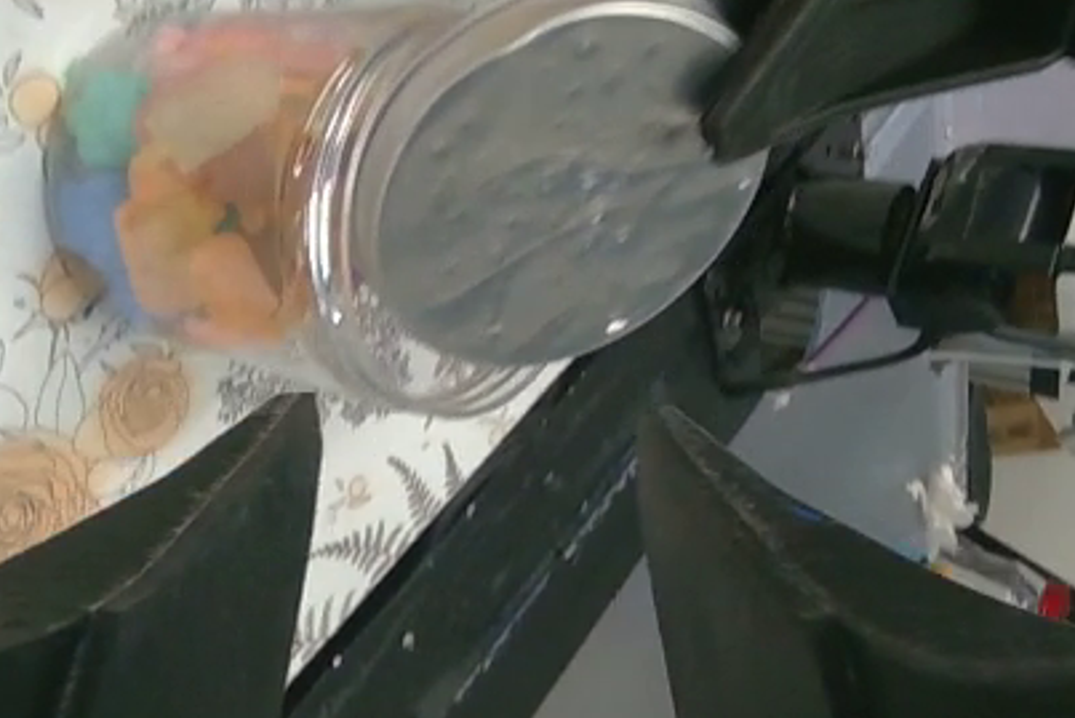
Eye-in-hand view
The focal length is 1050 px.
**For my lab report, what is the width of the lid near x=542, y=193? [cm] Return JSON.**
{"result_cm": 7}

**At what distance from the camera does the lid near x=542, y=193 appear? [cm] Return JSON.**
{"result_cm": 19}

